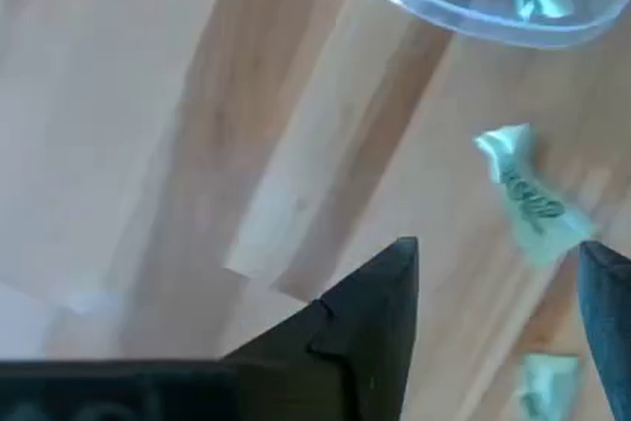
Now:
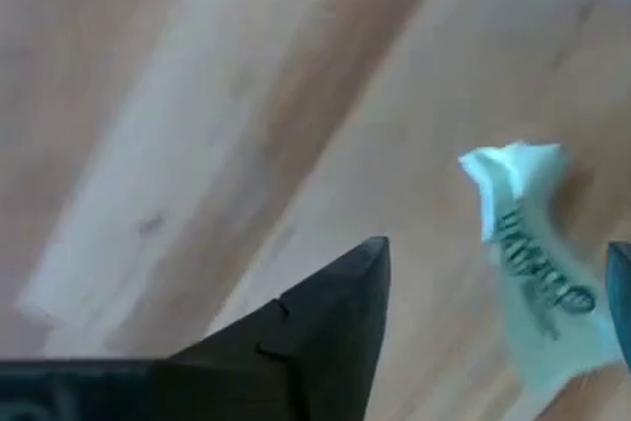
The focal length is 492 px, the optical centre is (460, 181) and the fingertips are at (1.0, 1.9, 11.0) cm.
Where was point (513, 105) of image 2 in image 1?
[499, 106]
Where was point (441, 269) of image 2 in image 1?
[473, 203]
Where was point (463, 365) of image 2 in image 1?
[496, 259]
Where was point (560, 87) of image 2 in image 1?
[523, 94]
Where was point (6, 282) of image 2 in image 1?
[214, 252]
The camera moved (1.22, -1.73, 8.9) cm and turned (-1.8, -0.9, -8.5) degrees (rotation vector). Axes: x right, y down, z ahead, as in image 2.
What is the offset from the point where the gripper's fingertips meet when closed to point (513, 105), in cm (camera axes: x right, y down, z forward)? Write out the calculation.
Match in image 1: (499, 106)
Lens distortion: small
Without the rotation = (499, 106) rotated by (1.8, 0.9, 8.5) degrees = (519, 97)
Disparity in y = 97 - 105 = -8 px, too small to triangulate
Estimated depth ≈ 11.4 cm
Right of the camera = (x - centre x) * depth / focal length = (513 - 460) * 11.4 / 492 = 1.2 cm
Down from the camera = (y - centre y) * depth / focal length = (105 - 181) * 11.4 / 492 = -1.8 cm
From the fingertips = (right, down, depth) - fingertips = (1.2, -1.8, 11.4) - (1.0, 1.9, 11.0) = (0.2, -3.7, 0.4) cm
Would closing now pinch that exact spot? no
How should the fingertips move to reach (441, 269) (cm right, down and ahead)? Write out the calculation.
Match in image 1: (473, 203)
Lens distortion: small
Without the rotation = (473, 203) rotated by (1.8, 0.9, 8.5) degrees = (478, 190)
Disparity in y = 190 - 269 = -79 px
Pixels from centre = 190 - 181 = 9 px
Depth = (focal length * move down - pixels from centre * move ahead) / disparity = (492 * (-1.73) - 9 * 8.9) / (-79) = (-851.16 - 80.1) / (-79) = -931.26 / (-79) = 11.8 cm
Right of the camera = (x - centre x) * depth / focal length = (441 - 460) * 11.8 / 492 = -0.5 cm
Down from the camera = (y - centre y) * depth / focal length = (269 - 181) * 11.8 / 492 = 2.1 cm
From the fingertips = (right, down, depth) - fingertips = (-0.5, 2.1, 11.8) - (1.0, 1.9, 11.0) = (-1.5, 0.2, 0.8) cm
Would closing now pinch that exact spot? maybe
